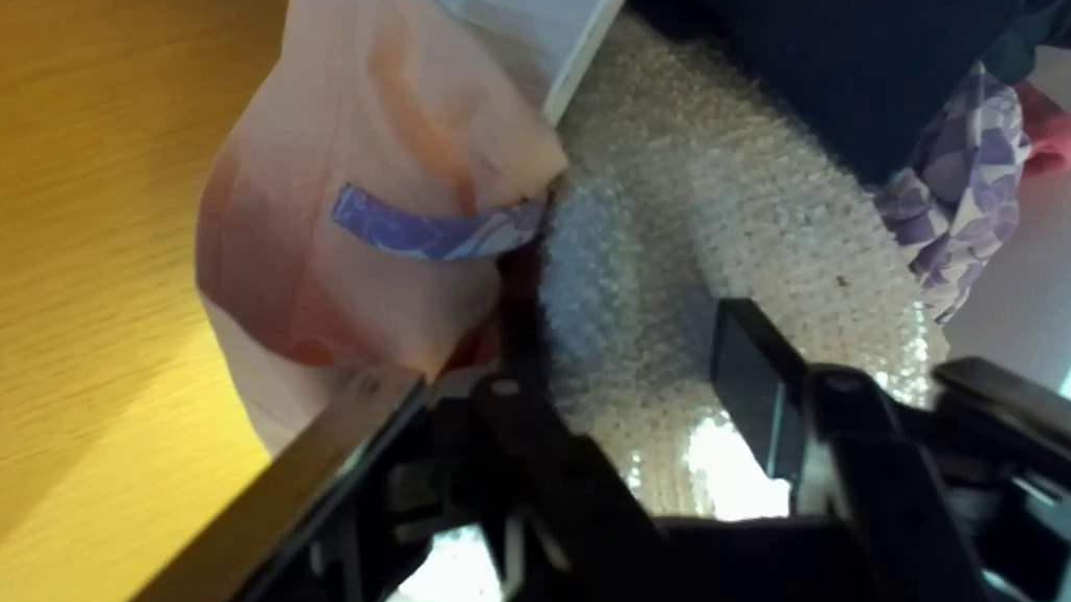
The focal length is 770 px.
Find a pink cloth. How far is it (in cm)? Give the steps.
Pixel: (387, 111)
Edge pixels: (250, 415), (449, 19)
Apparent size = √((449 - 250)² + (415 - 19)²) = 443 px
True size ≈ 9.0 cm
Distance = focal length · true size / apparent size = 770 · 9.0 / 443 = 15.6 cm
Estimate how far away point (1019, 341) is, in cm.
32.9
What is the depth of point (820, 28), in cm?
17.6
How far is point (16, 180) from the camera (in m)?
0.272
